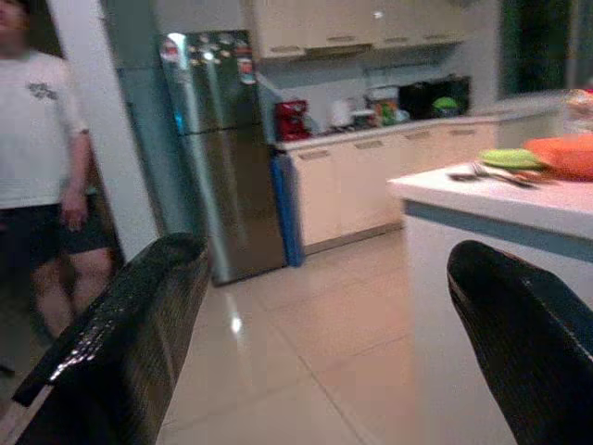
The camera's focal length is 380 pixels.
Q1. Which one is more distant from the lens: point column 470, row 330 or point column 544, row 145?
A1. Point column 544, row 145.

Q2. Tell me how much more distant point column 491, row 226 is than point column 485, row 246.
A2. 47.9 cm.

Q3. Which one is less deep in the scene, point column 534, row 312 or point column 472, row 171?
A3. Point column 534, row 312.

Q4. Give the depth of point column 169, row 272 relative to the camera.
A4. 7.4 cm.

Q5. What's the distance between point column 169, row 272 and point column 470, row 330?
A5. 7.2 cm.

